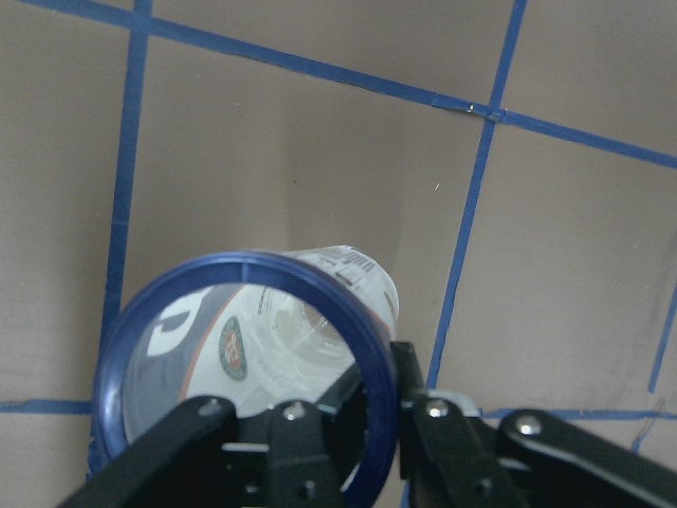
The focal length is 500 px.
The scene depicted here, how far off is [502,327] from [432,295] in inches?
2.96

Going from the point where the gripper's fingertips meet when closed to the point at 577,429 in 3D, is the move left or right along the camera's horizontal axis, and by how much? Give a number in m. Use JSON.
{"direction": "right", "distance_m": 0.038}

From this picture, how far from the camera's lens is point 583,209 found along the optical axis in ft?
1.349

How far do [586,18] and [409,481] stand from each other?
38.6 centimetres

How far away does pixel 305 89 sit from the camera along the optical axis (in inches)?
12.63

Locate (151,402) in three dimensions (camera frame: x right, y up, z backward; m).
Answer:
(-0.071, -0.055, -0.180)

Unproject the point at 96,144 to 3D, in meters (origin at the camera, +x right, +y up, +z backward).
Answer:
(-0.147, 0.063, -0.290)

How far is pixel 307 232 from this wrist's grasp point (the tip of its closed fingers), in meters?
0.193

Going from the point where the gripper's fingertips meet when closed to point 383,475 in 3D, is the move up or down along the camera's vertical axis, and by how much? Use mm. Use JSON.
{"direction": "down", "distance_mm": 22}

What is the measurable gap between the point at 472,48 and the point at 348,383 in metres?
0.298

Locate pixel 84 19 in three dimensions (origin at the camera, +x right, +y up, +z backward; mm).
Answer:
(-147, 130, -275)

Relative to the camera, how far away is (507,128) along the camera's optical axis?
373 mm

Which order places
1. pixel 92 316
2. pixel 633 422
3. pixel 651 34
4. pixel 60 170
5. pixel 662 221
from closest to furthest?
pixel 60 170 < pixel 92 316 < pixel 651 34 < pixel 662 221 < pixel 633 422

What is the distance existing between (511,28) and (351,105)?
134 millimetres

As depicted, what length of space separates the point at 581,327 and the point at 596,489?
1.260 feet

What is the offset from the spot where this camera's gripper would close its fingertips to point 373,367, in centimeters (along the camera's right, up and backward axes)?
(-0.4, 0.7, 2.5)

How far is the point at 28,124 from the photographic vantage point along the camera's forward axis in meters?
0.277

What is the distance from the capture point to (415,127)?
13.77 inches

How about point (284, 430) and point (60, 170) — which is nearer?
point (284, 430)

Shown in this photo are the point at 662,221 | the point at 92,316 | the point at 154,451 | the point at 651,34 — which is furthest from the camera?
the point at 662,221

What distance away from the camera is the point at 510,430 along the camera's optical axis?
10.7cm

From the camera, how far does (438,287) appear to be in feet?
1.256

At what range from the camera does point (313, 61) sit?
0.319 meters

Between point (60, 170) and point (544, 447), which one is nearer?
point (544, 447)

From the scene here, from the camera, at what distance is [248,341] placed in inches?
8.62

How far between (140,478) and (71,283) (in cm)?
25.1

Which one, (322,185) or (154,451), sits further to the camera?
(322,185)
